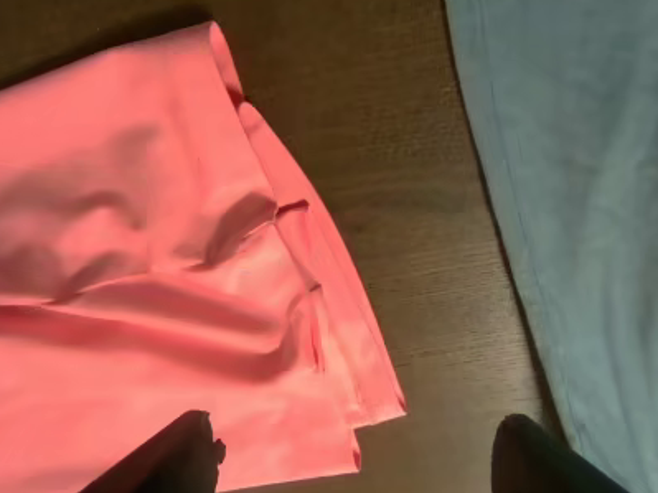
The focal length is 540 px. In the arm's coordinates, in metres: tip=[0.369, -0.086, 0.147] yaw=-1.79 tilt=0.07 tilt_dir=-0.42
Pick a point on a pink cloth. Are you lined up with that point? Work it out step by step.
Pink cloth: at (96, 281)
Where the gripper would land: (350, 199)
Offset right in the image ≈ -0.119 m
Offset up in the image ≈ -0.039 m
Image right, in the arm's axes = (cos(yaw), sin(yaw)) = (cos(-1.79), sin(-1.79)) = (-0.217, -0.976)
Image up, in the arm's axes = (-sin(yaw), cos(yaw)) = (0.976, -0.217)
Move = offset right * image right + offset up * image up = -0.119 * (-0.217, -0.976) + (-0.039) * (0.976, -0.217) = (-0.012, 0.125) m
Target = tip + move = (0.369, -0.086) + (-0.012, 0.125) = (0.357, 0.039) m
Distance to move = sqrt((-0.012)^2 + 0.125^2) = 0.126 m
Lined up (within 0.02 m)? 0.126 >= 0.02, so no
